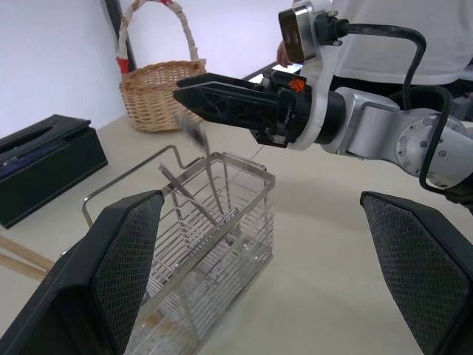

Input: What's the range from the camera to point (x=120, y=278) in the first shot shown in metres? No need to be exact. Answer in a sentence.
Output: I'd say 0.07 meters.
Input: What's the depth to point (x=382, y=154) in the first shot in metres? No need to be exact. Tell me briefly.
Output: About 0.26 meters.
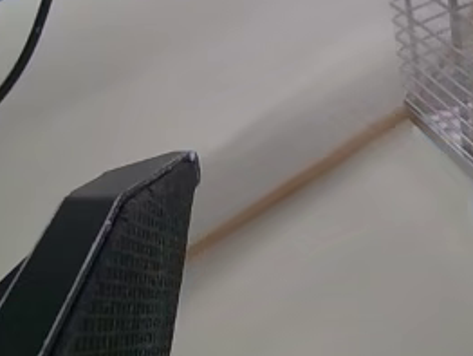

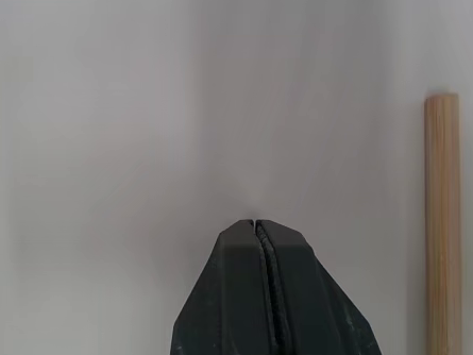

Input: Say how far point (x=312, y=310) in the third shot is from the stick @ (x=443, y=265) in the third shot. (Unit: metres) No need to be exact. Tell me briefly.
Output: Looks like 0.07 meters.
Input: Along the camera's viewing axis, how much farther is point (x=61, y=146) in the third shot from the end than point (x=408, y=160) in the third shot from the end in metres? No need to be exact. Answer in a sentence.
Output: Point (x=61, y=146) in the third shot from the end sits 0.26 meters further back.
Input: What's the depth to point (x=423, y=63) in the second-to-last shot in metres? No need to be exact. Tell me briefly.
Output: Approximately 0.38 meters.
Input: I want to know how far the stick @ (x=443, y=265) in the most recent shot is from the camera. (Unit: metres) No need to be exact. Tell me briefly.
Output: Depth: 0.11 meters.
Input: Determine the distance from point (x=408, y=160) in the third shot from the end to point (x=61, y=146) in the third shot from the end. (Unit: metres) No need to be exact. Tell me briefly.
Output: About 0.52 meters apart.
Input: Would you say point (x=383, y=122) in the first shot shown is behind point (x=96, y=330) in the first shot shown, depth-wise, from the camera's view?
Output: Yes
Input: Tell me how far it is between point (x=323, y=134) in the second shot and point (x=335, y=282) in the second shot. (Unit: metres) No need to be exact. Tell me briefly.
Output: Around 0.12 meters, point to point.
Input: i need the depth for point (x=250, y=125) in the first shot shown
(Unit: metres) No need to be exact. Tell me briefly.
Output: Depth: 0.23 meters.
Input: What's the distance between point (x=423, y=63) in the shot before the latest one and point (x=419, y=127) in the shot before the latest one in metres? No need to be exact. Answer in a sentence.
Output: The distance is about 0.04 meters.
